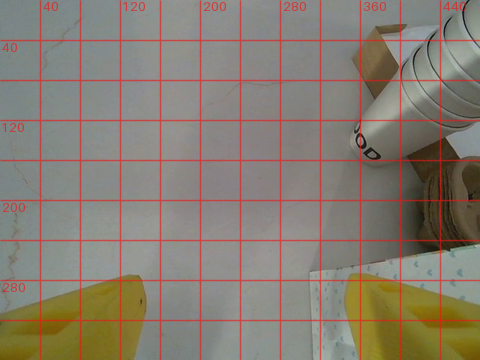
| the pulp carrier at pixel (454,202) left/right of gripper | right |
